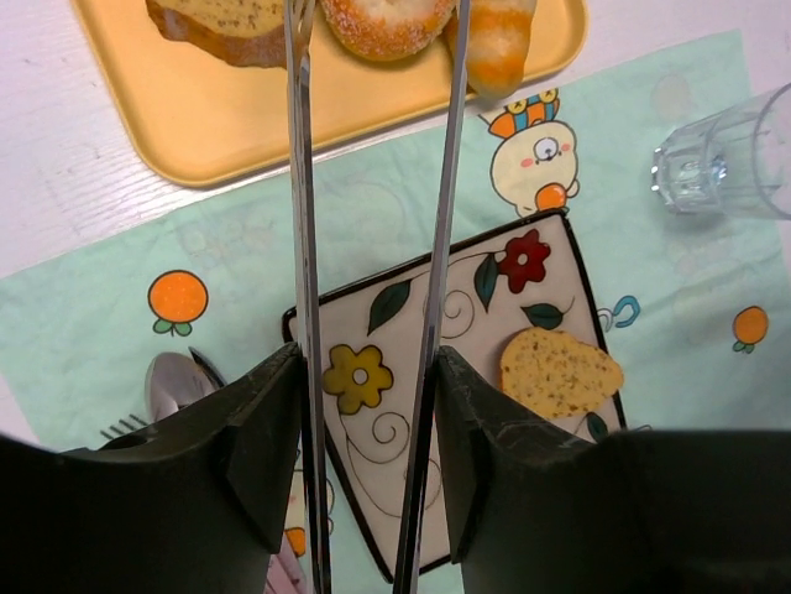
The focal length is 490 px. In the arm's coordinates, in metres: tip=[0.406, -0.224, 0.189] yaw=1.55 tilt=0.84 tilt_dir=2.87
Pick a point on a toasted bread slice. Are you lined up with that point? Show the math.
Toasted bread slice: pixel (556, 374)
Going straight down, the gripper lands at: (313, 309)
Error right in the picture ≈ 0.164 m
Error up in the picture ≈ -0.048 m
Picture right, in the arm's axes = (cos(yaw), sin(yaw)) = (cos(1.55), sin(1.55)) = (0.021, 1.000)
Picture up, in the arm's axes = (-sin(yaw), cos(yaw)) = (-1.000, 0.021)
Move = error right · picture right + error up · picture up = 0.164 · (0.021, 1.000) + (-0.048) · (-1.000, 0.021) = (0.051, 0.163) m
Target = tip + move = (0.406, -0.224) + (0.051, 0.163) = (0.457, -0.061) m
Distance to move = √(0.051² + 0.163²) = 0.171 m
Lined up (within 0.02 m)? 0.171 ≥ 0.02, so no
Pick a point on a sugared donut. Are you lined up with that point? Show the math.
Sugared donut: pixel (377, 30)
Going straight down, the gripper lands at: (313, 309)
Error right in the picture ≈ 0.036 m
Error up in the picture ≈ 0.162 m
Picture right, in the arm's axes = (cos(yaw), sin(yaw)) = (cos(1.55), sin(1.55)) = (0.021, 1.000)
Picture up, in the arm's axes = (-sin(yaw), cos(yaw)) = (-1.000, 0.021)
Move = error right · picture right + error up · picture up = 0.036 · (0.021, 1.000) + 0.162 · (-1.000, 0.021) = (-0.161, 0.039) m
Target = tip + move = (0.406, -0.224) + (-0.161, 0.039) = (0.245, -0.185) m
Distance to move = √((-0.161)² + 0.039²) = 0.166 m
Lined up (within 0.02 m)? 0.166 ≥ 0.02, so no
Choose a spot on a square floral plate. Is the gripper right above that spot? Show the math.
Square floral plate: pixel (517, 277)
Going straight down, the gripper lands at: (313, 309)
Error right in the picture ≈ 0.144 m
Error up in the picture ≈ 0.018 m
Picture right, in the arm's axes = (cos(yaw), sin(yaw)) = (cos(1.55), sin(1.55)) = (0.021, 1.000)
Picture up, in the arm's axes = (-sin(yaw), cos(yaw)) = (-1.000, 0.021)
Move = error right · picture right + error up · picture up = 0.144 · (0.021, 1.000) + 0.018 · (-1.000, 0.021) = (-0.015, 0.144) m
Target = tip + move = (0.406, -0.224) + (-0.015, 0.144) = (0.391, -0.080) m
Distance to move = √((-0.015)² + 0.144²) = 0.145 m
Lined up (within 0.02 m)? 0.145 ≥ 0.02, so no
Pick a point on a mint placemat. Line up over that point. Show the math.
Mint placemat: pixel (690, 287)
Going straight down, the gripper lands at: (313, 309)
Error right in the picture ≈ 0.303 m
Error up in the picture ≈ 0.008 m
Picture right, in the arm's axes = (cos(yaw), sin(yaw)) = (cos(1.55), sin(1.55)) = (0.021, 1.000)
Picture up, in the arm's axes = (-sin(yaw), cos(yaw)) = (-1.000, 0.021)
Move = error right · picture right + error up · picture up = 0.303 · (0.021, 1.000) + 0.008 · (-1.000, 0.021) = (-0.002, 0.303) m
Target = tip + move = (0.406, -0.224) + (-0.002, 0.303) = (0.404, 0.079) m
Distance to move = √((-0.002)² + 0.303²) = 0.303 m
Lined up to begin with (within 0.02 m)? 0.303 ≥ 0.02, so no
